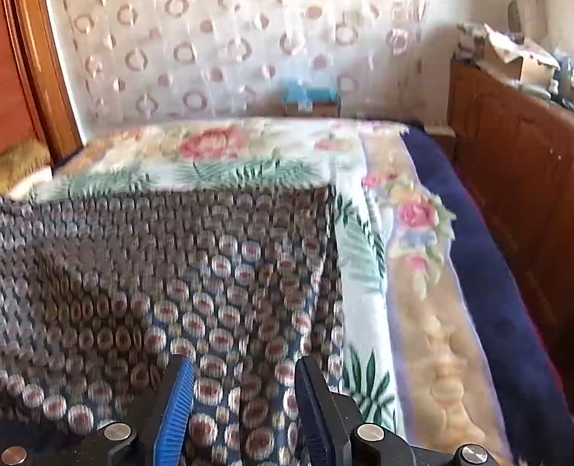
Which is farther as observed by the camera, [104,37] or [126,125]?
[126,125]

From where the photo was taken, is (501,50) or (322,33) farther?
(322,33)

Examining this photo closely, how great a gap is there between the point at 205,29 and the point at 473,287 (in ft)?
6.323

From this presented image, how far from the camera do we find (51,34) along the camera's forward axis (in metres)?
1.743

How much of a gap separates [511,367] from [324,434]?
606 mm

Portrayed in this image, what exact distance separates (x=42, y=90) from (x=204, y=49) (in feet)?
3.313

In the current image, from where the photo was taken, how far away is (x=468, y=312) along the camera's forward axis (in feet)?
2.043

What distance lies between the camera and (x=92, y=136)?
223.2 cm

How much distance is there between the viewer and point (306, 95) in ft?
6.320

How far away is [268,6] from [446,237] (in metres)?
1.659

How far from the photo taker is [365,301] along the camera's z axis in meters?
0.332

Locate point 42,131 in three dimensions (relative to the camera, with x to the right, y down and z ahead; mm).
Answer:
(-1012, -475, 1237)

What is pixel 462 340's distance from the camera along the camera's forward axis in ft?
1.878

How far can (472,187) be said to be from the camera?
5.731 ft

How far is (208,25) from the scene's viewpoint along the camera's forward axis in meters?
1.816

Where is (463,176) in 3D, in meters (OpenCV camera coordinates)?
(1.003, -0.342, 1.852)

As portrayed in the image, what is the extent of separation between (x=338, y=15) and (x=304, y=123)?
83.6 cm

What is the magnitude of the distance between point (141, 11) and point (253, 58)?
749 mm

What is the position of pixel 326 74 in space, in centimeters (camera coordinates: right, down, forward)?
(24.6, -92.8, 196.3)

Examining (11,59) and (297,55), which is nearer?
(11,59)

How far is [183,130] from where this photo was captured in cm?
148.5

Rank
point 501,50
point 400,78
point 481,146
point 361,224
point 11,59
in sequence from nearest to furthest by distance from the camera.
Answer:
1. point 361,224
2. point 11,59
3. point 501,50
4. point 481,146
5. point 400,78

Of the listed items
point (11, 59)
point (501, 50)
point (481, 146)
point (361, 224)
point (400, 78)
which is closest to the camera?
point (361, 224)
